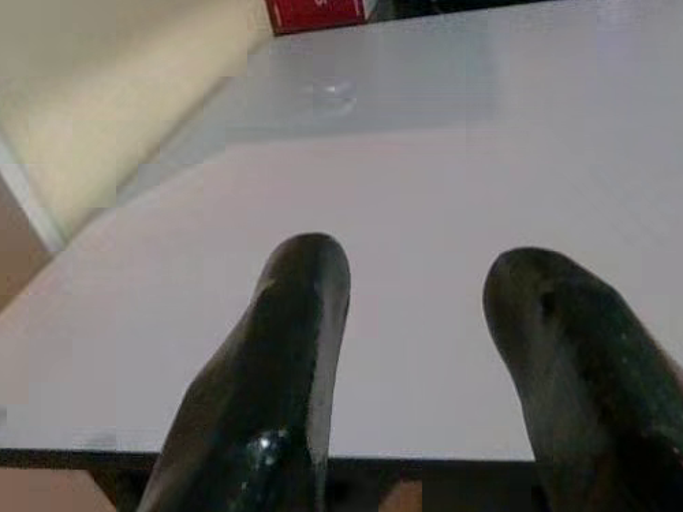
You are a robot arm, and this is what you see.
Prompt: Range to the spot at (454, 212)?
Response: 32.0 centimeters

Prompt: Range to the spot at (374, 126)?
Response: 44.2 centimeters

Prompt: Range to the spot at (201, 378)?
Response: 6.6 centimeters

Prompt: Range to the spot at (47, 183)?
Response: 39.2 centimeters

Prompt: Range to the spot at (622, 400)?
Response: 6.0 centimeters

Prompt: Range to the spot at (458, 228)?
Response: 30.5 centimeters

